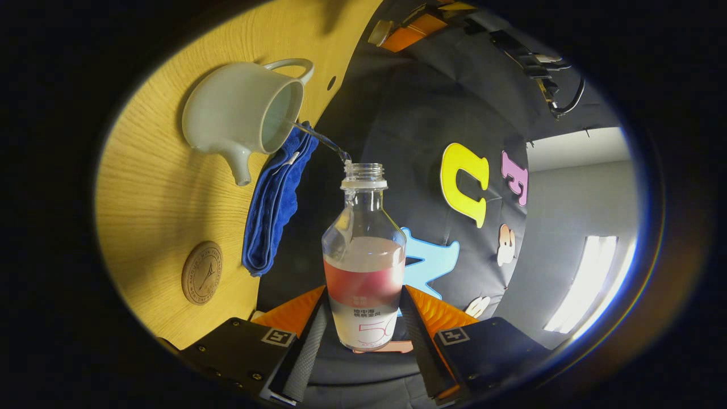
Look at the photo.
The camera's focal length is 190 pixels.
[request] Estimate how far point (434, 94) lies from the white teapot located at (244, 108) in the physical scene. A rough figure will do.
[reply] Roughly 935 mm.
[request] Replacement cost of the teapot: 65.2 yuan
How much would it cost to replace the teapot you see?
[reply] 65.2 yuan
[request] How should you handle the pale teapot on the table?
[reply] Gently, by its handle
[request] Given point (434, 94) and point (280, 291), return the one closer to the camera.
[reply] Point (280, 291).
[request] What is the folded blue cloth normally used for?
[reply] Wiping and drying things
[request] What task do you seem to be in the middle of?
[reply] Pouring water into a bottle
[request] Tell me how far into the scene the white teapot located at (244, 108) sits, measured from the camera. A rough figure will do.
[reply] Roughly 64 mm.
